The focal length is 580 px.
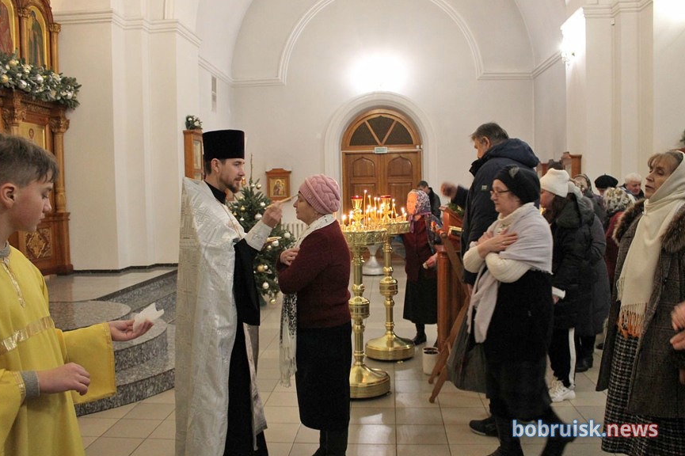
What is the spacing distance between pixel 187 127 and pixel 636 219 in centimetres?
841

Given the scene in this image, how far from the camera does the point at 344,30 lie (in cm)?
1385

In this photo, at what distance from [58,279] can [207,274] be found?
6.78m

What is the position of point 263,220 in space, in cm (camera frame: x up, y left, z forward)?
(4, 40, 292)

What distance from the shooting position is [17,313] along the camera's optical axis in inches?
68.1

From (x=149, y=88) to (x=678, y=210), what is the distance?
877 cm

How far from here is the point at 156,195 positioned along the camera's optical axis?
989cm

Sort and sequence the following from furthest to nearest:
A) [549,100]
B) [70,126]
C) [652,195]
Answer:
[549,100], [70,126], [652,195]

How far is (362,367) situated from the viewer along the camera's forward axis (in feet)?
16.3

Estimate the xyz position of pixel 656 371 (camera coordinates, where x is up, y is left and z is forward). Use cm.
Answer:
(-68, -149, 273)

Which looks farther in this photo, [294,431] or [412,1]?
[412,1]

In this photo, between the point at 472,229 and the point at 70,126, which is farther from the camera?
the point at 70,126

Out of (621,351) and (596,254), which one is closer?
(621,351)

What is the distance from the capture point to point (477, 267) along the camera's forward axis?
11.2 ft

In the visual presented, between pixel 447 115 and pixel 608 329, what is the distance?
11012 mm

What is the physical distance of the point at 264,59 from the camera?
45.8 ft

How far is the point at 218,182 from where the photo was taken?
309 cm

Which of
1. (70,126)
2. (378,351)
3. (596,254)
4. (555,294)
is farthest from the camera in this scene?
(70,126)

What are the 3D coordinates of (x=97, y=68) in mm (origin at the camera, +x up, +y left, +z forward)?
(2470, 3788, 8955)

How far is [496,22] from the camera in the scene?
13.5m

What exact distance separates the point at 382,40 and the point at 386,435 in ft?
37.3

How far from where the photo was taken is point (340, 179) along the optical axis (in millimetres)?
14350

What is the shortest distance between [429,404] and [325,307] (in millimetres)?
1883
